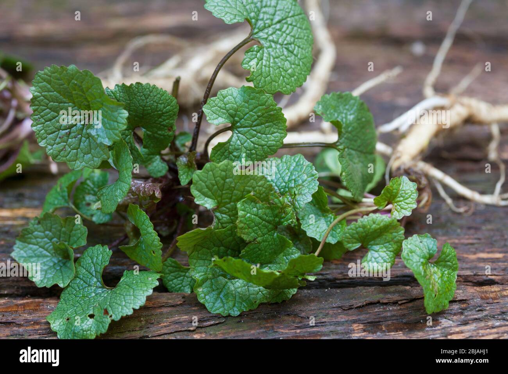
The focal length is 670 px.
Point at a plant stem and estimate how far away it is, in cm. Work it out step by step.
Location: (210, 86)
Opposite edges: (189, 150), (249, 35)
Span in pixels = sqrt((249 - 189)^2 + (150 - 35)^2) = 130 px
Actual span: about 7.0 cm
Distance = focal length * actual span / span in pixels = 670 * 7.0 / 130 = 36.1 cm
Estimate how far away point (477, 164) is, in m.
0.504
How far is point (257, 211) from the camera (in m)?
0.337
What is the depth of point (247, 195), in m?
0.336
